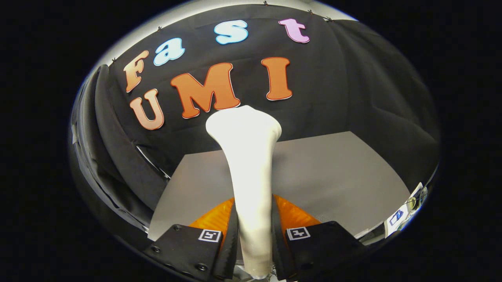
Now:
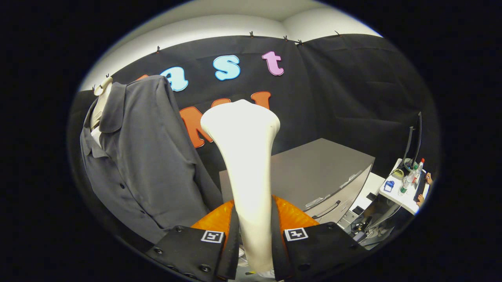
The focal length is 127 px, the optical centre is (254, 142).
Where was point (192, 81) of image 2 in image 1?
[189, 48]
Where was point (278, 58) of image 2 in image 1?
[301, 26]
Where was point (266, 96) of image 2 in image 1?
[283, 63]
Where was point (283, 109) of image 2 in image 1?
[306, 81]
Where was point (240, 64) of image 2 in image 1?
[248, 27]
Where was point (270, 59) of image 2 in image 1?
[290, 26]
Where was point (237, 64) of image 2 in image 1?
[244, 28]
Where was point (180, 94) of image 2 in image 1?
[175, 63]
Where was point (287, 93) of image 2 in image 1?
[312, 63]
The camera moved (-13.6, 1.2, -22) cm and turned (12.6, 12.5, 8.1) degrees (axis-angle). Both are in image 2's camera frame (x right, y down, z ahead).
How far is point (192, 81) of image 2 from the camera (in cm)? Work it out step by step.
Same point in image 1: (189, 48)
Lens distortion: too large to triangulate
Estimated depth: about 67.7 cm
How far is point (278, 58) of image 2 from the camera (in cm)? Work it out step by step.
Same point in image 1: (301, 26)
Lens distortion: too large to triangulate
Estimated depth: about 88.6 cm
